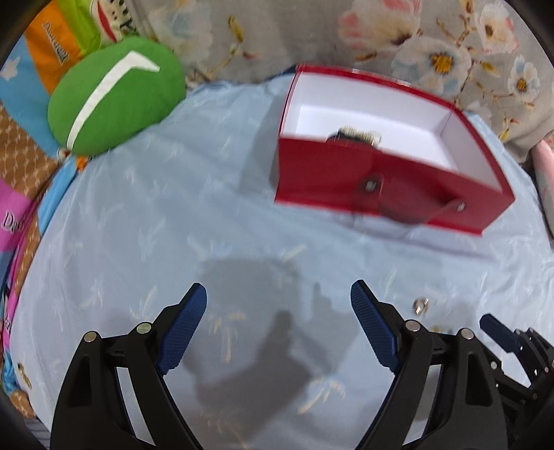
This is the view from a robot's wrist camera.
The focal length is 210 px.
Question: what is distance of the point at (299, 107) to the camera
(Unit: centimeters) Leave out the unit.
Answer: 35

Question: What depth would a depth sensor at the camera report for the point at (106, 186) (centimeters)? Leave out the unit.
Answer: 28

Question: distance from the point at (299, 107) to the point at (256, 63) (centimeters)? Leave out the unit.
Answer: 19

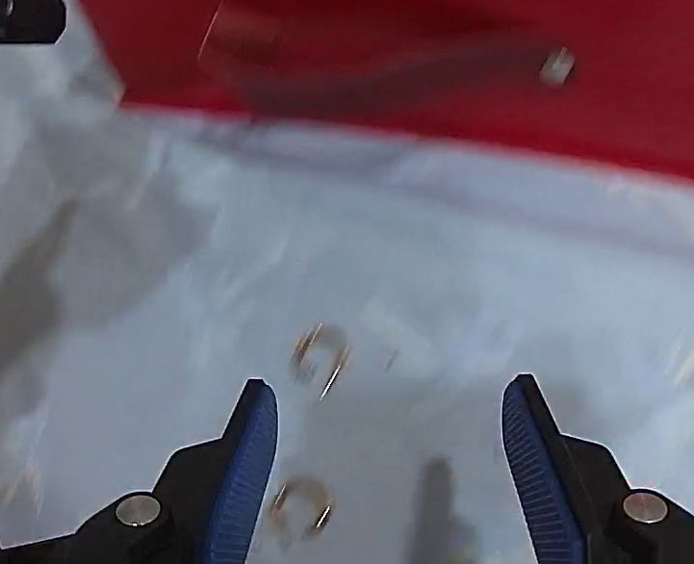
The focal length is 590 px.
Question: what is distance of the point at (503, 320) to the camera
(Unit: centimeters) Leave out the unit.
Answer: 20

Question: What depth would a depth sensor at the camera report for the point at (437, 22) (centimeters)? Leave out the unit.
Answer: 20

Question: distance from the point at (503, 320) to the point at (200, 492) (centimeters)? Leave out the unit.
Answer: 13

